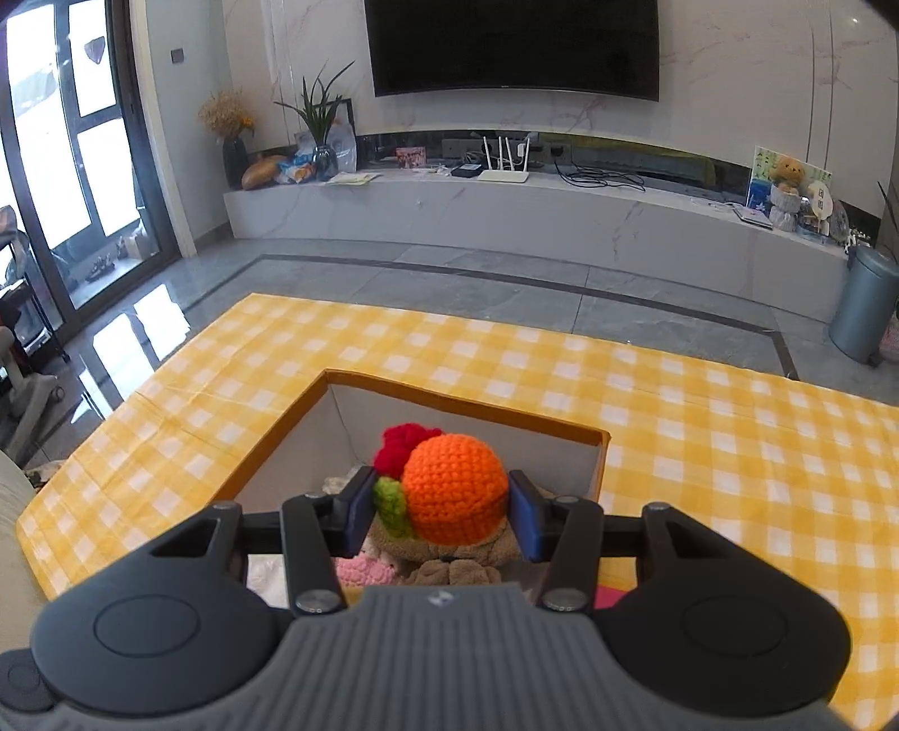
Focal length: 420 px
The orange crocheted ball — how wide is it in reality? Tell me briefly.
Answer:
roughly 30 mm
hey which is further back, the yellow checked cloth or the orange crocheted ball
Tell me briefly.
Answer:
That would be the yellow checked cloth.
